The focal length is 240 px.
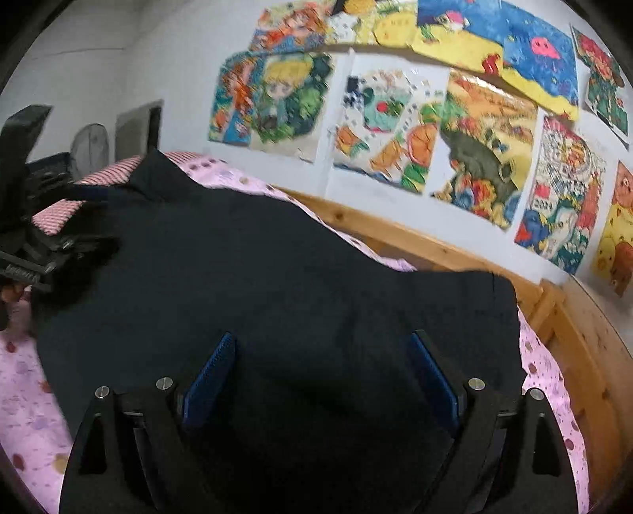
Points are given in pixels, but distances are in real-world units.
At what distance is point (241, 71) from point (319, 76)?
331 mm

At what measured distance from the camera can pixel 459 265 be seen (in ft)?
1.675

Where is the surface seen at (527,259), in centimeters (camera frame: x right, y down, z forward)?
(54.4, -2.1, 46.6)

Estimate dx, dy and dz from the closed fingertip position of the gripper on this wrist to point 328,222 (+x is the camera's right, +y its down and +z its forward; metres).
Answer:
(0.024, -0.152, 0.506)

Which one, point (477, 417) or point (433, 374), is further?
point (433, 374)

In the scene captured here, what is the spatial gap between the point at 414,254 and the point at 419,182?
0.595ft

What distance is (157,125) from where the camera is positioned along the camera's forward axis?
3.034 ft

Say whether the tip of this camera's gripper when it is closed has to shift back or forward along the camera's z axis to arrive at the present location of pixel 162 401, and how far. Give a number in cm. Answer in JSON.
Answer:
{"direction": "back", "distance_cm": 7.2}

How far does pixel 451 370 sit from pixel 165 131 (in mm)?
1390

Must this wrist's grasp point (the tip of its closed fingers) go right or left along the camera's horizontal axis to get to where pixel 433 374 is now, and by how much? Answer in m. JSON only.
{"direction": "right", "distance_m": 0.043}

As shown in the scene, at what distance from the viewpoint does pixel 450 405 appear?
0.209 feet

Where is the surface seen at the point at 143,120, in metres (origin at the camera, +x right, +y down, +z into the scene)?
(-0.946, -0.790, 0.886)

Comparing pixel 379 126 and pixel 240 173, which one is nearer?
pixel 240 173

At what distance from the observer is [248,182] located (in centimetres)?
42.3

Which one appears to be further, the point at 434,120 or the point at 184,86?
the point at 184,86

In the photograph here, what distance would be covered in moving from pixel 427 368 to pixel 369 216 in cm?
53.1

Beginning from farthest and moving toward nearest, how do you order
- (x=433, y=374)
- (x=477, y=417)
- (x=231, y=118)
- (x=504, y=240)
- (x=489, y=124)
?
(x=231, y=118)
(x=504, y=240)
(x=489, y=124)
(x=433, y=374)
(x=477, y=417)

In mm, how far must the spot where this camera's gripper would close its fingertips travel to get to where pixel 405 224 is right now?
543

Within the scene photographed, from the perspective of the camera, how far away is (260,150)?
2.356 feet

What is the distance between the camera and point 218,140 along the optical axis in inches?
30.90

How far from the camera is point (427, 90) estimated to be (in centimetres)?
44.3

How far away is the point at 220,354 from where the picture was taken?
0.097 meters

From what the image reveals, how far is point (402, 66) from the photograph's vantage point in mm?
439

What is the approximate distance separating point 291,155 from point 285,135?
68mm

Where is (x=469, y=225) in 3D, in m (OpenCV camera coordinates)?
(0.377, -0.105, 0.523)

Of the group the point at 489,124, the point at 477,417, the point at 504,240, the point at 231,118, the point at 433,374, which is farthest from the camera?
the point at 231,118

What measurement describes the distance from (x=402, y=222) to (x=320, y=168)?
0.273 meters
